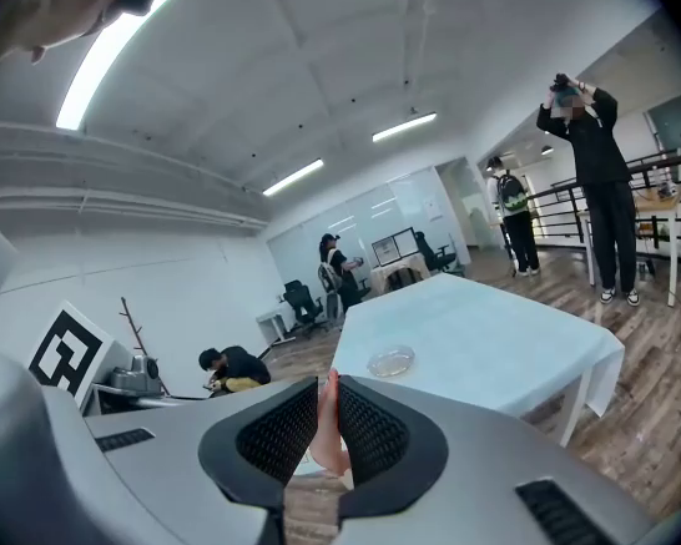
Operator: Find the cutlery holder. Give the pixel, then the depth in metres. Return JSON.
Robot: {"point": null, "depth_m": null}
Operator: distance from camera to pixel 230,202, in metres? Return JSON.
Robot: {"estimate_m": 3.41}
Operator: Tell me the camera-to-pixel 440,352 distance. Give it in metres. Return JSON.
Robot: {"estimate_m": 0.51}
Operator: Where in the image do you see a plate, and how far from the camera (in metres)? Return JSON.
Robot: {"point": [392, 363], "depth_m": 0.54}
